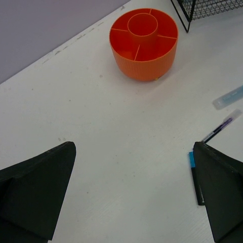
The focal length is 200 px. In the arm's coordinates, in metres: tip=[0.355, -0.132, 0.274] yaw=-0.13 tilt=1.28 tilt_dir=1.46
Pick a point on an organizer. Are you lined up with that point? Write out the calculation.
Organizer: pixel (144, 42)
Going straight down, the gripper lands at: (148, 183)
Offset right in the image ≈ 0.001 m
Offset up in the image ≈ 0.263 m
Image right, in the arm's axes = (cos(yaw), sin(yaw)) = (cos(-0.13), sin(-0.13)) = (0.992, -0.130)
Image up, in the arm's axes = (-sin(yaw), cos(yaw)) = (0.130, 0.992)
Move = offset right × image right + offset up × image up = 0.001 × (0.992, -0.130) + 0.263 × (0.130, 0.992) = (0.035, 0.261) m
New position = tip + move = (0.355, -0.132) + (0.035, 0.261) = (0.390, 0.129) m
Distance to move = √(0.035² + 0.261²) = 0.263 m
Lined up (within 0.02 m)? 0.263 ≥ 0.02, so no
